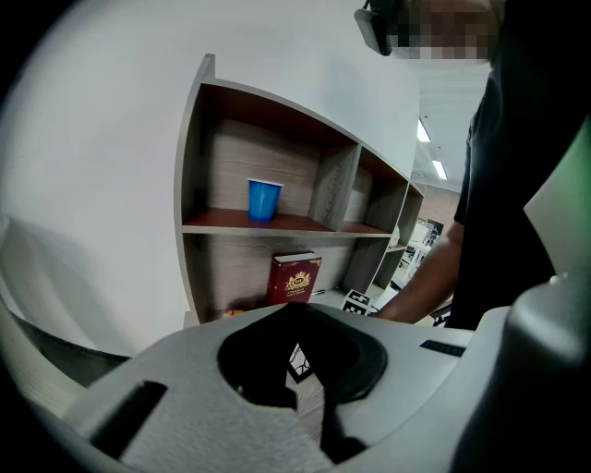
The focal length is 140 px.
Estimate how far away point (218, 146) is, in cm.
25.3
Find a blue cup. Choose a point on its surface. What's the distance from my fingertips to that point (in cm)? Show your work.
Where the fingertips would meet: at (304, 298), depth ≈ 11.0 cm
Blue cup: at (262, 200), depth ≈ 24.8 cm
Forward = object depth − fingertip depth = 24.8 − 11.0 = 13.8 cm
Right of the fingertips ≈ -6.7 cm
Down from the fingertips ≈ -11.7 cm
Total distance = √(forward² + right² + down²) = √(13.8² + (-6.7)² + (-11.7)²) = 19.3 cm
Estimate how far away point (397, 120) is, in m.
0.44
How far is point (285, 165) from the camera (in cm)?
33.7
